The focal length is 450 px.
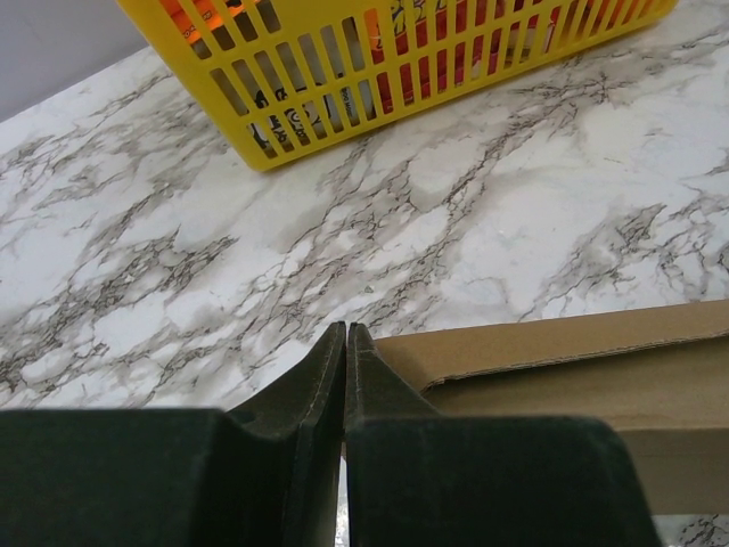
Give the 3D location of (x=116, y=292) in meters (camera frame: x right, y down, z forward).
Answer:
(-0.196, 0.010, 0.347)

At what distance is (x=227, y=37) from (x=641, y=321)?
0.859 feet

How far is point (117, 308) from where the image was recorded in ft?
1.112

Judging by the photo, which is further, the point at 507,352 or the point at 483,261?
the point at 483,261

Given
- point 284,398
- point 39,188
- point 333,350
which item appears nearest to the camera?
point 284,398

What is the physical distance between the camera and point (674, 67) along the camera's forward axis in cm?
35.5

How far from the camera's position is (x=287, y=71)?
296 mm

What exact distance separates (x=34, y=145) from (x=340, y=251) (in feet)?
1.216

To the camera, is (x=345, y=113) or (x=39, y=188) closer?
(x=345, y=113)

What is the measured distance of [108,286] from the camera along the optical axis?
35.1cm

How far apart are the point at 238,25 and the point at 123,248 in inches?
8.17

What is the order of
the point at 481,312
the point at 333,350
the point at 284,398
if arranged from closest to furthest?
the point at 284,398 → the point at 333,350 → the point at 481,312

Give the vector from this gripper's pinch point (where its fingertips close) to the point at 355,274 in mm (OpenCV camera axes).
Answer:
(-2, -22, 167)

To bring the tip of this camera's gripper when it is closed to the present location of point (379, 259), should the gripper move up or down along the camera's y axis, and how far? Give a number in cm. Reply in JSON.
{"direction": "up", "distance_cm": 3.3}

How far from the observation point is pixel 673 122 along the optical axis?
33.0 cm

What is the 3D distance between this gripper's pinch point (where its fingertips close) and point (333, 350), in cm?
3.2

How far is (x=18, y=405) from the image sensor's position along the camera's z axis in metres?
0.314

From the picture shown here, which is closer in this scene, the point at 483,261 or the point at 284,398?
the point at 284,398

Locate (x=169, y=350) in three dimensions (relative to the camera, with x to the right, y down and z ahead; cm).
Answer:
(-14.0, 5.0, 31.3)

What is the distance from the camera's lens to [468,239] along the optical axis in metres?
0.313

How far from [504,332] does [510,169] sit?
22.1cm

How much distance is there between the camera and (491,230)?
313 millimetres

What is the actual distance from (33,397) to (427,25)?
14.90 inches

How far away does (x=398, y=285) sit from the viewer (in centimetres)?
30.6

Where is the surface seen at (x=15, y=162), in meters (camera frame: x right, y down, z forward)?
(-0.360, -0.119, 0.450)

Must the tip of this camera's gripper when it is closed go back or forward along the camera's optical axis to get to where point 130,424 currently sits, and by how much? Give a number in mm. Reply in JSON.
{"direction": "back", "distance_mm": 116}

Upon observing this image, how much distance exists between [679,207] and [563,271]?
0.093 meters
